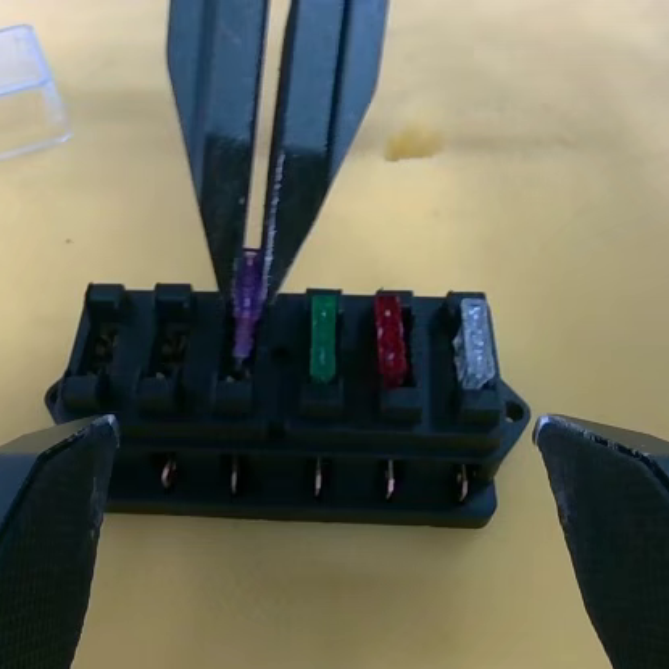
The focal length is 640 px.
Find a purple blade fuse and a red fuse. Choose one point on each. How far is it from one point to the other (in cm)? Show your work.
Purple blade fuse: at (247, 286), depth ≈ 11.6 cm
Red fuse: at (390, 347), depth ≈ 12.1 cm
Difference in the image plane ≈ 2.9 cm
Depth difference = 12.1 − 11.6 = 0.5 cm
Straight-line distance = √(difference in the image plane² + depth difference²) = √(2.9² + 0.5²) = 2.9 cm
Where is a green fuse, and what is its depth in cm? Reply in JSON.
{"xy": [323, 305], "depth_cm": 12.5}
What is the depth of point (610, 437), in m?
0.082
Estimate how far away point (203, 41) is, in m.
0.099
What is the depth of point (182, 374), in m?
0.125
